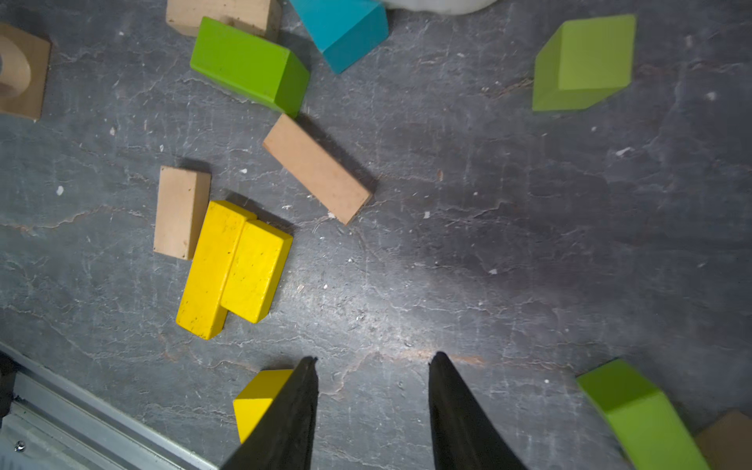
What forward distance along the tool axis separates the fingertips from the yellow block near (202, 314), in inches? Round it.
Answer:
3 inches
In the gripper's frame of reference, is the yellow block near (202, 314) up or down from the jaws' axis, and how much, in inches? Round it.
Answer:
down 2 inches
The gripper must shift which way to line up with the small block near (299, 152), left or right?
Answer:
left
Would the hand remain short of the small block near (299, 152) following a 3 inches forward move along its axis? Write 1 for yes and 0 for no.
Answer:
1
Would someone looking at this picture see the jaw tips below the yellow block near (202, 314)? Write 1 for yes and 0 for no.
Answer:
1
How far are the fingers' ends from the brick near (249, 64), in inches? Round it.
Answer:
7 inches
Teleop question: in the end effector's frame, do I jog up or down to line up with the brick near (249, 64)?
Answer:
up
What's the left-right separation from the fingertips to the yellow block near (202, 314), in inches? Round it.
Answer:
left 5 inches
